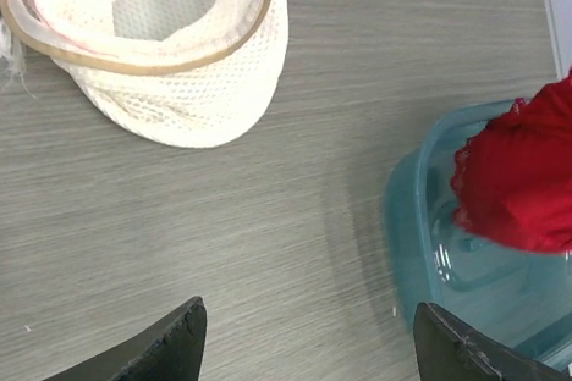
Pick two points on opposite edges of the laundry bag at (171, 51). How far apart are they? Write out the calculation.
True span ≈ 14.7 cm
Opposite edges: (40, 51), (285, 51)
Apparent span = 285 - 40 = 245 px
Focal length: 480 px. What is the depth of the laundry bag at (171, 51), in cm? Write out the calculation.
Distance from the camera = focal length · true span / apparent span = 480 · 14.7 / 245 = 28.8 cm
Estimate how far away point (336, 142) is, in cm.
40.6
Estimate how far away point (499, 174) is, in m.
0.368
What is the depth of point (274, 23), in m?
0.307
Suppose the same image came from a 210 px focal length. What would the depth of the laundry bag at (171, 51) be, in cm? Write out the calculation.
Distance from the camera = focal length · true span / apparent span = 210 · 14.7 / 245 = 12.6 cm
